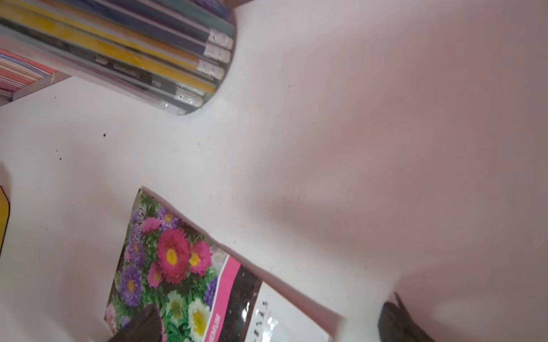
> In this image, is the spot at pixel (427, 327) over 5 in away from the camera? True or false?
False
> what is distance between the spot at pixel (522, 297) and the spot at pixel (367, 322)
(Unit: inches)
2.1
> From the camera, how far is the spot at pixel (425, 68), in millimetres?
103
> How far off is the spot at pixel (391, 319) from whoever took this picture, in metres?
0.089
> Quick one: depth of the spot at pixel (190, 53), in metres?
0.144
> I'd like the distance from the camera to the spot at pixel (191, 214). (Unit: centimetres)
16.5
